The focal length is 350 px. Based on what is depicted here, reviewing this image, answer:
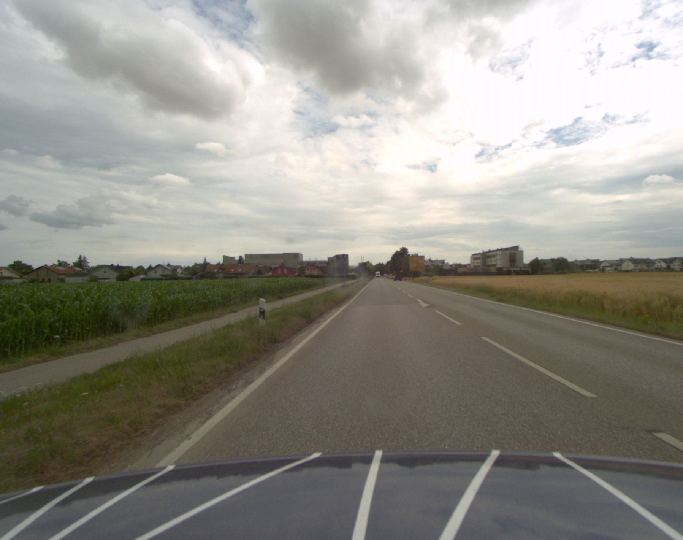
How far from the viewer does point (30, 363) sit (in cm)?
856

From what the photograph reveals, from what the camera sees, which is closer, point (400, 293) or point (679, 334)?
point (679, 334)

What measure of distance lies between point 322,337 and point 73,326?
7324mm

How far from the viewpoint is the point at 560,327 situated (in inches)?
387

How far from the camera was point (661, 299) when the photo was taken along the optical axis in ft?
33.3

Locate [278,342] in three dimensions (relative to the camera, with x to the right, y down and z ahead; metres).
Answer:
(-1.40, 1.68, 8.27)

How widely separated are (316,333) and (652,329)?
905cm

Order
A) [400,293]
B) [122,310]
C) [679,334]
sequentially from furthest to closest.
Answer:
[400,293] > [122,310] > [679,334]

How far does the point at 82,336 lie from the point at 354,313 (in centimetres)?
901

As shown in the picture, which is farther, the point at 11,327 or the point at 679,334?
the point at 11,327

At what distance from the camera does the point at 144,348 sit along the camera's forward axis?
399 inches

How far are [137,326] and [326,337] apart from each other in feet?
27.4

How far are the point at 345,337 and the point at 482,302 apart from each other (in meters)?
12.8

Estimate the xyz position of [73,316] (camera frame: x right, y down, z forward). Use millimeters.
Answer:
(-7703, 1359, 11047)

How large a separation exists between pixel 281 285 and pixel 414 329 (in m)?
24.4

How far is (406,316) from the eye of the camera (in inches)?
522

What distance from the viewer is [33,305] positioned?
35.3 ft

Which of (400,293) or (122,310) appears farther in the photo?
(400,293)

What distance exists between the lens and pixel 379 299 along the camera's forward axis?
71.7 feet

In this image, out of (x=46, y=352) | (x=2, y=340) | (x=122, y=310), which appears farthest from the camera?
(x=122, y=310)

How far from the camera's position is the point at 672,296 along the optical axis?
11722 mm

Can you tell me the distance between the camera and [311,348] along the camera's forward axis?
26.4ft

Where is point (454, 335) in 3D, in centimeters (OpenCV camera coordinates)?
(300, 172, 873)
